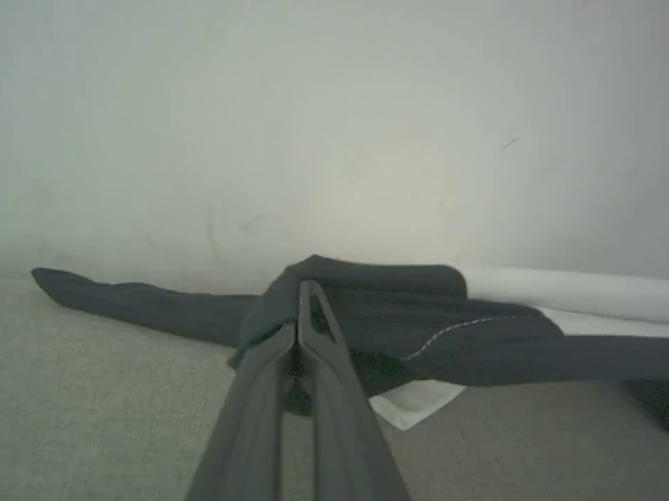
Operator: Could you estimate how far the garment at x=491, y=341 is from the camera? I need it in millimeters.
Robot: approximately 141 mm
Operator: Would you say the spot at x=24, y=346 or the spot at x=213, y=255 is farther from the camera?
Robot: the spot at x=213, y=255
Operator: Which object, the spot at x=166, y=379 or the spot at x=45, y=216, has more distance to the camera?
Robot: the spot at x=45, y=216
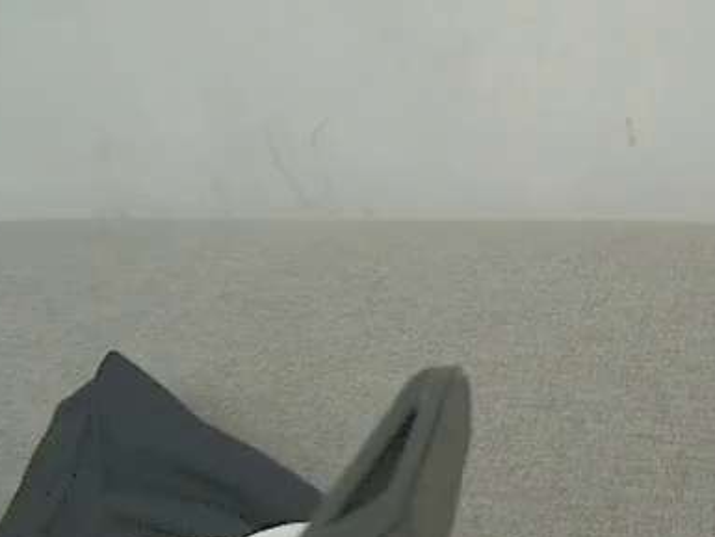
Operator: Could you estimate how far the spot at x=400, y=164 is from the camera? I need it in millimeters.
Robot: approximately 686 mm
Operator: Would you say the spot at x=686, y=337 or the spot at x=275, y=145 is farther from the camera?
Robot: the spot at x=275, y=145
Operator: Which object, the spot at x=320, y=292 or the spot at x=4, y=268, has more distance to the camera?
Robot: the spot at x=4, y=268
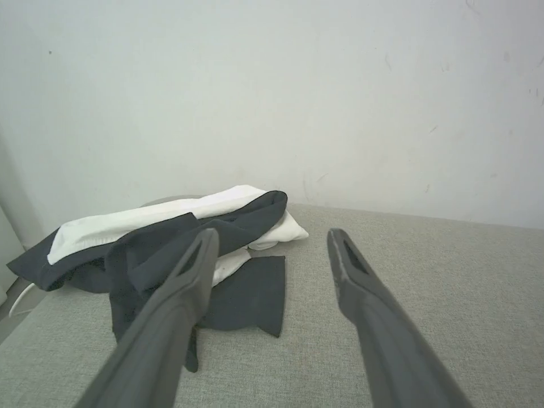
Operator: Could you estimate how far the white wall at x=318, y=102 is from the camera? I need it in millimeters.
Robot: approximately 533 mm
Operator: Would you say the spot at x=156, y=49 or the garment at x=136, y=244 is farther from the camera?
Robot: the spot at x=156, y=49
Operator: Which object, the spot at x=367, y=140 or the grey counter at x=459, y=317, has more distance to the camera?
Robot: the spot at x=367, y=140
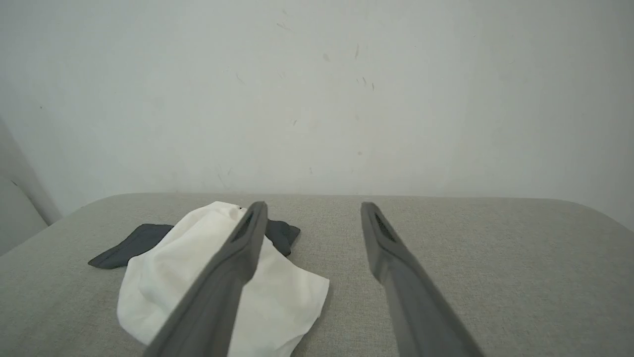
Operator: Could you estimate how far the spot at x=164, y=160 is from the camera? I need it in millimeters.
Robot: approximately 699 mm
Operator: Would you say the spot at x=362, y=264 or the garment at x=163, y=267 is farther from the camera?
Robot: the spot at x=362, y=264
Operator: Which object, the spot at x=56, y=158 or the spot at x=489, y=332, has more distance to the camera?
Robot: the spot at x=56, y=158
